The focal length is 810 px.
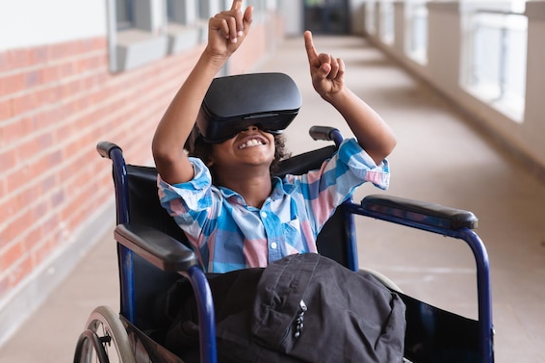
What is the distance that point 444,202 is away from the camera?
4182 millimetres

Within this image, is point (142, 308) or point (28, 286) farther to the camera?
point (28, 286)

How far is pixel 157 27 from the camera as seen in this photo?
505 centimetres

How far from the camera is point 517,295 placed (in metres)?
2.92

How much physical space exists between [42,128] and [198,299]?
6.25ft

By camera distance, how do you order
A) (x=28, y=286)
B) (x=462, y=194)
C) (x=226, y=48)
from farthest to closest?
(x=462, y=194) > (x=28, y=286) > (x=226, y=48)

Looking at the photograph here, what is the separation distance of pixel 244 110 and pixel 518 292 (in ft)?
5.65

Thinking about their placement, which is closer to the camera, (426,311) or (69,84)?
(426,311)

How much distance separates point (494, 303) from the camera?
285 cm

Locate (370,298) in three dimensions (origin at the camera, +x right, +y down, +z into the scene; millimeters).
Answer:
(181, 216, 1512)

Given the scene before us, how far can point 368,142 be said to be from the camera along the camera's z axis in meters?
1.71

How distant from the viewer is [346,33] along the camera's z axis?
2402cm

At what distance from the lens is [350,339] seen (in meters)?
1.40

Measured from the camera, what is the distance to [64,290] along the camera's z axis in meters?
3.03

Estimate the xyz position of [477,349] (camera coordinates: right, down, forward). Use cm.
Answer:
(40, 32, 157)

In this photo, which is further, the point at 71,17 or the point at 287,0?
the point at 287,0

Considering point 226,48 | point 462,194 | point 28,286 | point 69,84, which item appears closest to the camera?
point 226,48

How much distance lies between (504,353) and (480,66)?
17.4ft

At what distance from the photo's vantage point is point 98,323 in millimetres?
1673

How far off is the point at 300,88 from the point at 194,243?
788 cm

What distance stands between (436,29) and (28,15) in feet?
23.3

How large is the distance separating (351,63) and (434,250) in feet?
32.5

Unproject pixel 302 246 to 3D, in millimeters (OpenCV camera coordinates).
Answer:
(64, 137, 1709)
